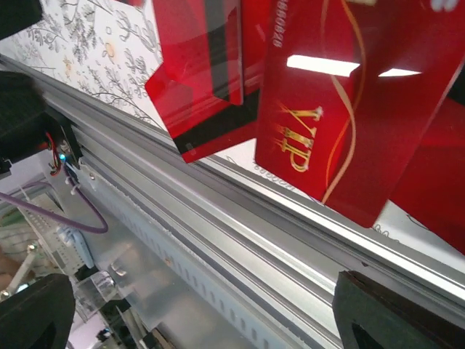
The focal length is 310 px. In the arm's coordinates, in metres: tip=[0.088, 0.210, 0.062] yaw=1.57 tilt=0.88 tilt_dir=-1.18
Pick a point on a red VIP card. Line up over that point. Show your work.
Red VIP card: pixel (341, 123)
Spot straight below the gripper: (315, 196)
Error right in the picture ≈ 0.002 m
Error up in the picture ≈ 0.034 m
Picture right, in the arm's axes = (cos(yaw), sin(yaw)) = (cos(1.57), sin(1.57)) = (0.001, 1.000)
Picture up, in the arm's axes = (-sin(yaw), cos(yaw)) = (-1.000, 0.001)
Move = error right × picture right + error up × picture up = 0.002 × (0.001, 1.000) + 0.034 × (-1.000, 0.001) = (-0.034, 0.002) m
Goal = tip + move = (0.088, 0.210) + (-0.034, 0.002) = (0.054, 0.212) m
Length of the move = √((-0.034)² + 0.002²) = 0.034 m
Lined up to begin with (within 0.02 m)? 0.034 ≥ 0.02, so no
